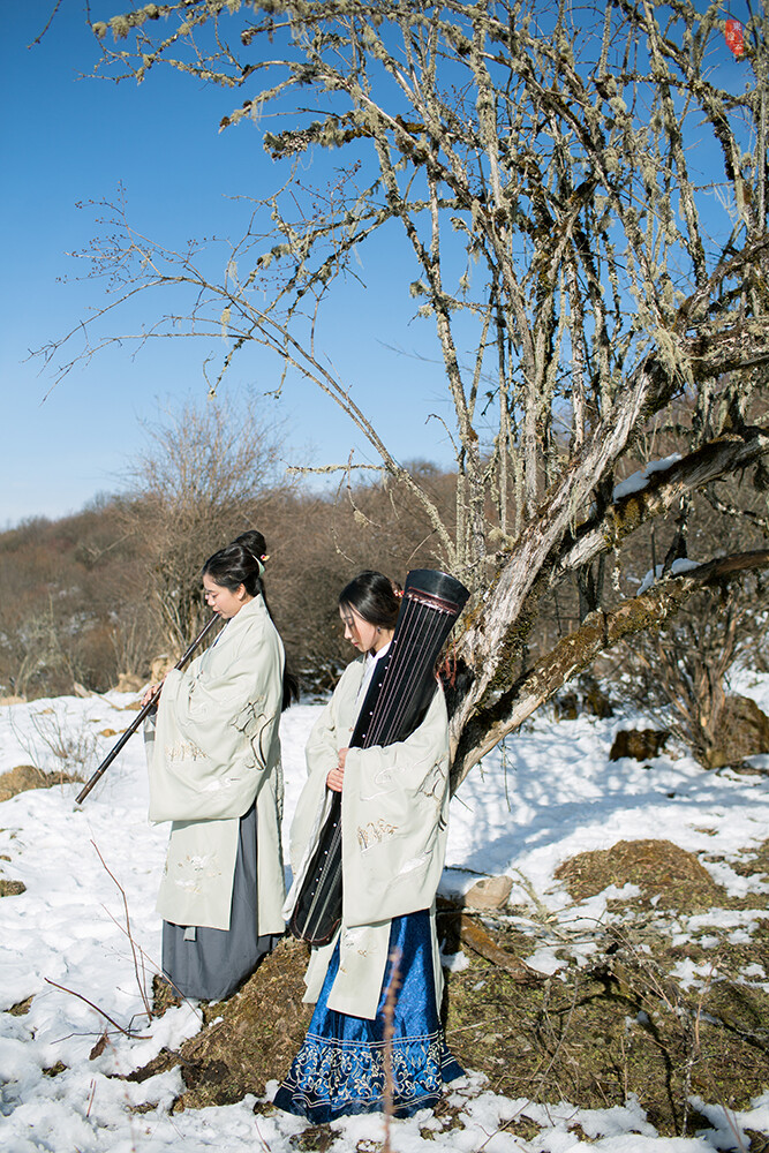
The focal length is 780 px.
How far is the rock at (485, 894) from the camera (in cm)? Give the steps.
Edges: (466, 892), (510, 892)
Real span ≈ 22.3 cm
Span in pixels = 510 − 466 = 44 px
Distance from the camera = focal length × real span ÷ span in pixels = 780 × 22.3 ÷ 44 = 395.3 cm
